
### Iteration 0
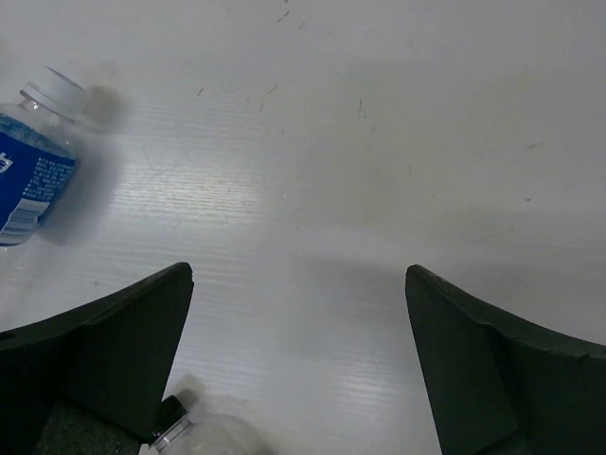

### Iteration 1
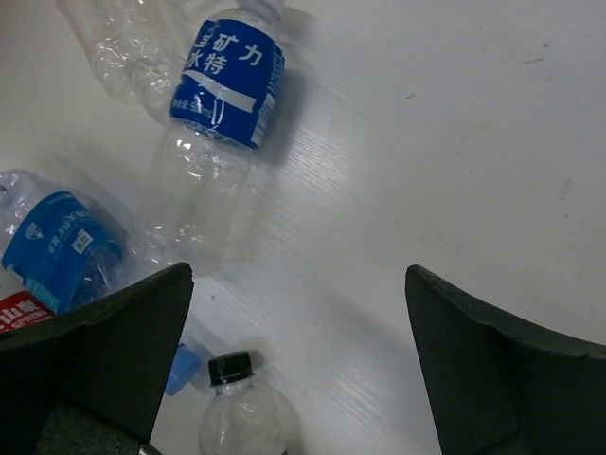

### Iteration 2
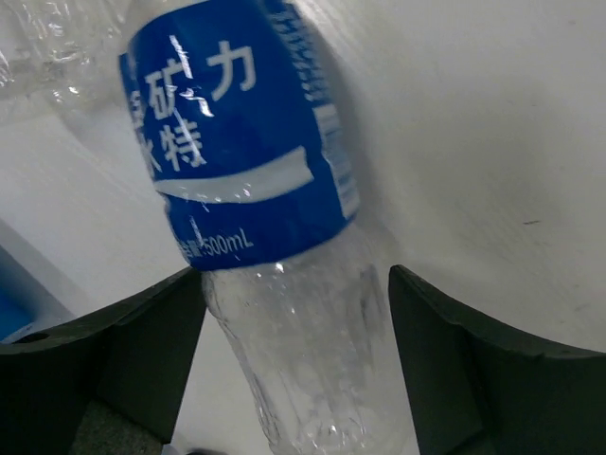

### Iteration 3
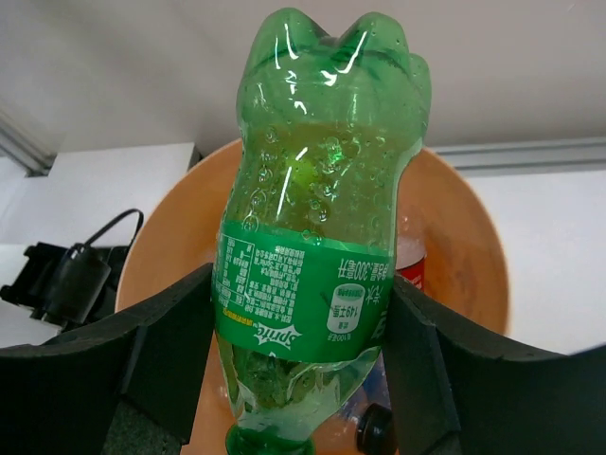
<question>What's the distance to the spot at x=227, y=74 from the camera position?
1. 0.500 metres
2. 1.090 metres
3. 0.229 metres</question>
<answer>1. 0.500 metres</answer>
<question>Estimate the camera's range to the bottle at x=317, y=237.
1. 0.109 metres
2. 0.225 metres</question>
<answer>1. 0.109 metres</answer>
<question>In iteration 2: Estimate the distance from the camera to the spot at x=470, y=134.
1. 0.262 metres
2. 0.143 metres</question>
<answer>2. 0.143 metres</answer>
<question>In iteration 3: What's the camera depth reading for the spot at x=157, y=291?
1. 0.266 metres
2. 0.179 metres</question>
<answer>1. 0.266 metres</answer>
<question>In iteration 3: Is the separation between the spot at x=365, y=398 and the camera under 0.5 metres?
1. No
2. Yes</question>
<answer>2. Yes</answer>
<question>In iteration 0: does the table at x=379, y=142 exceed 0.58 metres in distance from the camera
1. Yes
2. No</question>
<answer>2. No</answer>
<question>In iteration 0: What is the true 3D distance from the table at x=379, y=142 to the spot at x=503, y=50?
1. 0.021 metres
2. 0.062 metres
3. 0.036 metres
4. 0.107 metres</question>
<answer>4. 0.107 metres</answer>
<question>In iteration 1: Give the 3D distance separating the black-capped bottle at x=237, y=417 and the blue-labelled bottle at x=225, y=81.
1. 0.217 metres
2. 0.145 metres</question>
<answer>1. 0.217 metres</answer>
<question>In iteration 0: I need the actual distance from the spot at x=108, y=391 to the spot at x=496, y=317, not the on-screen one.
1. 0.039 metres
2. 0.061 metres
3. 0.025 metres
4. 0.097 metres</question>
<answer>4. 0.097 metres</answer>
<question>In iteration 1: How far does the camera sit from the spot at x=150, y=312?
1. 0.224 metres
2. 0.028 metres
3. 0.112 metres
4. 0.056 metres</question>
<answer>3. 0.112 metres</answer>
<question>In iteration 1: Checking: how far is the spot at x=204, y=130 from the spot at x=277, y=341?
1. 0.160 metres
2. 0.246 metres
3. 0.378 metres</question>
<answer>1. 0.160 metres</answer>
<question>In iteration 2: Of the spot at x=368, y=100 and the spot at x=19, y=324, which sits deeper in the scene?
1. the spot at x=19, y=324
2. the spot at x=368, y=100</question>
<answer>1. the spot at x=19, y=324</answer>
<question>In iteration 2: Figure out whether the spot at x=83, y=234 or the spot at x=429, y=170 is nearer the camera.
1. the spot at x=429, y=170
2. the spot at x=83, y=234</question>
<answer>1. the spot at x=429, y=170</answer>
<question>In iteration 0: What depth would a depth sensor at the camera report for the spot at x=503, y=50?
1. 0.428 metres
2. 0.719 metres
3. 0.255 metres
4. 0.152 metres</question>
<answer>3. 0.255 metres</answer>
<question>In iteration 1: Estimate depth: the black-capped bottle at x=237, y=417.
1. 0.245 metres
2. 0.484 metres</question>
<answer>1. 0.245 metres</answer>
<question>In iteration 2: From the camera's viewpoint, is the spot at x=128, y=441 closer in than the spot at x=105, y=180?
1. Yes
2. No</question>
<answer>1. Yes</answer>
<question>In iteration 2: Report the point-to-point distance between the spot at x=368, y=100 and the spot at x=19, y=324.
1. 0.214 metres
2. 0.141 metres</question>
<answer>1. 0.214 metres</answer>
